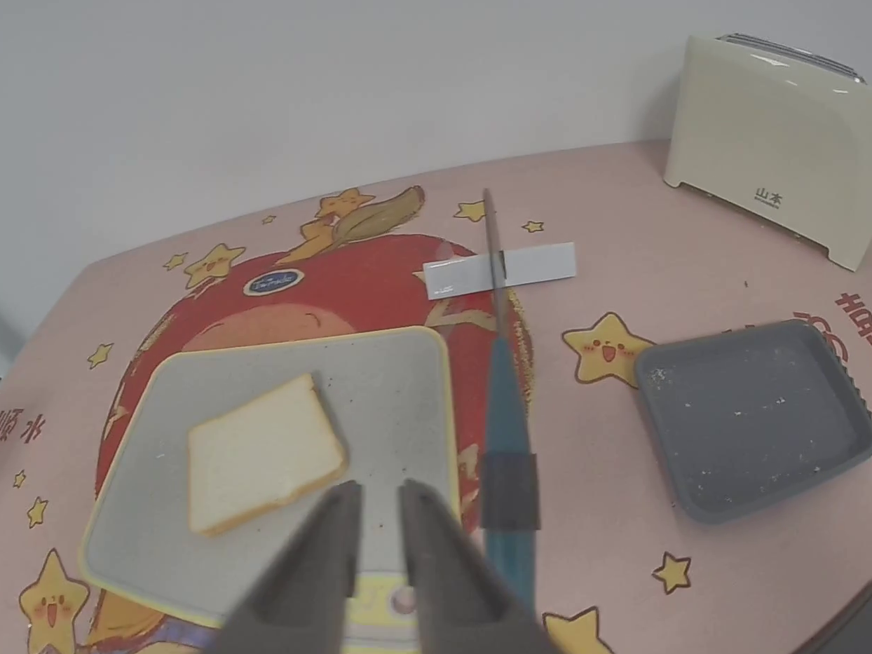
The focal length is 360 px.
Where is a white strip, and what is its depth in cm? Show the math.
Pixel: (544, 266)
Edge pixels: (424, 282), (575, 257)
Apparent span = √((575 − 424)² + (282 − 257)²) = 153 px
Real span ≈ 11.7 cm
Distance from the camera = focal length × real span / apparent span = 360 × 11.7 / 153 = 27.5 cm
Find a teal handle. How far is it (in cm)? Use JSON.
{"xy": [508, 420], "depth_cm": 14.3}
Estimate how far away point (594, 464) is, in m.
0.17
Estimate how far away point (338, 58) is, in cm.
35.9
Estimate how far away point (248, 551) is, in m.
0.17
